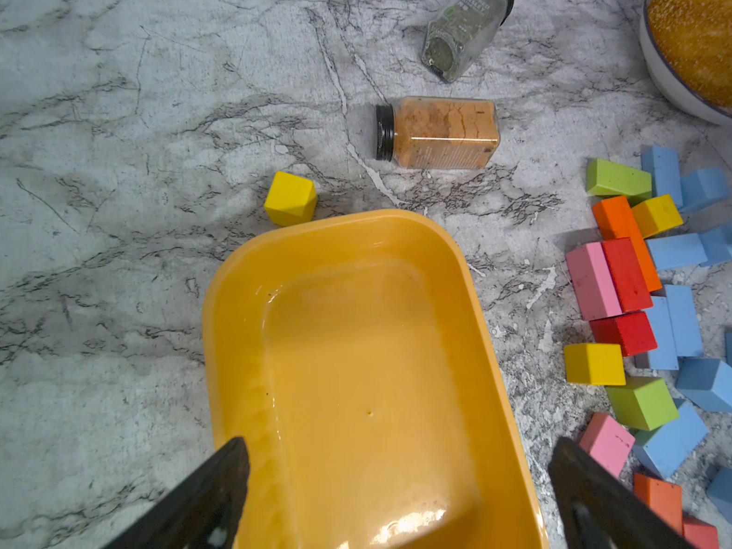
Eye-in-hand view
If the yellow wooden cube near (656, 214) had to be moved to sit on the centre marker, should it go right or left?
[A] right
[B] left
B
If the yellow wooden cube near (656, 214) were moved slightly rightward in the frame, would it get farther from the black lid near (383, 110) in the image?
[A] no
[B] yes
B
If detections are sorted by top-left-origin y in descending order, which comes first, the yellow wooden cube near (656, 214) or the black lid near (383, 110)?
[A] the black lid
[B] the yellow wooden cube
B
